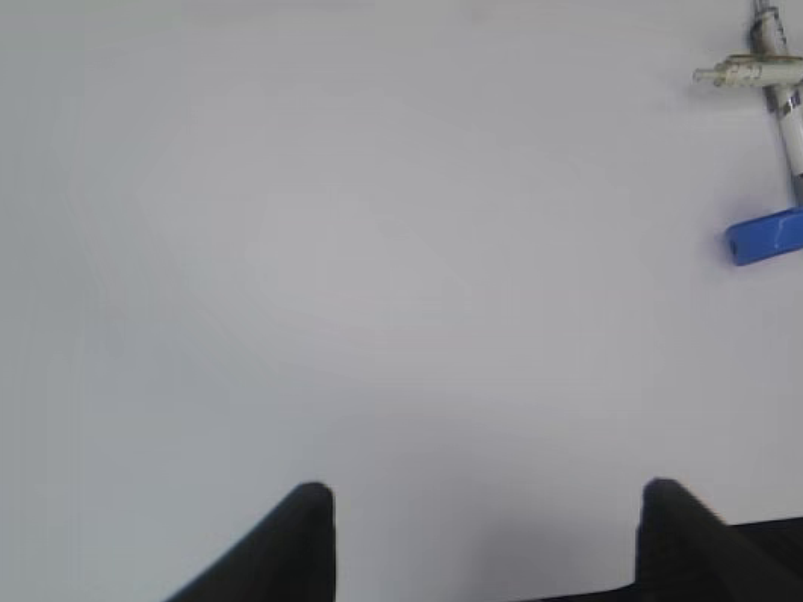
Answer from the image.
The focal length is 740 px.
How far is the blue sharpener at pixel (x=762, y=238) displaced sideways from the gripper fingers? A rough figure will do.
Right 13cm

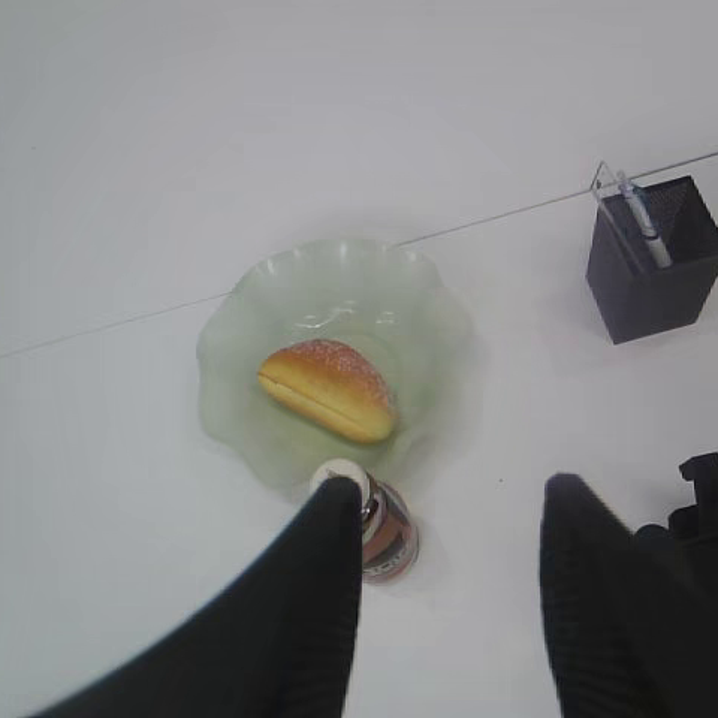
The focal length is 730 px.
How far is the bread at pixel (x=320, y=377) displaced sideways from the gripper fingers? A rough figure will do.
Left 9cm

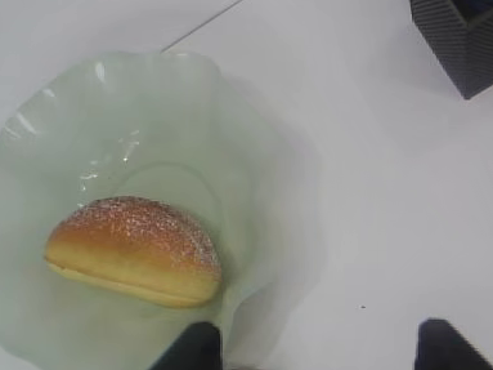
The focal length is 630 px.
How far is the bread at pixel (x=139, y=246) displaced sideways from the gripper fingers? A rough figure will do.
Left 10cm

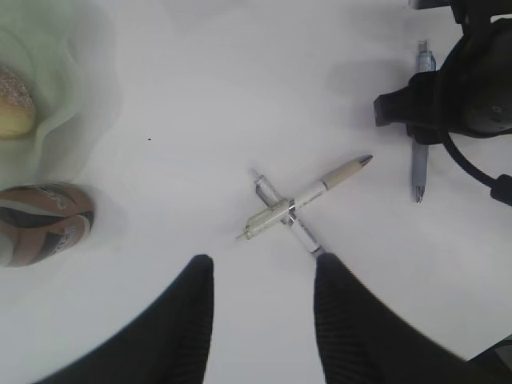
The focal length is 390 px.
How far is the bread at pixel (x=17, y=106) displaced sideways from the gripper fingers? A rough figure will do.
Left 19cm

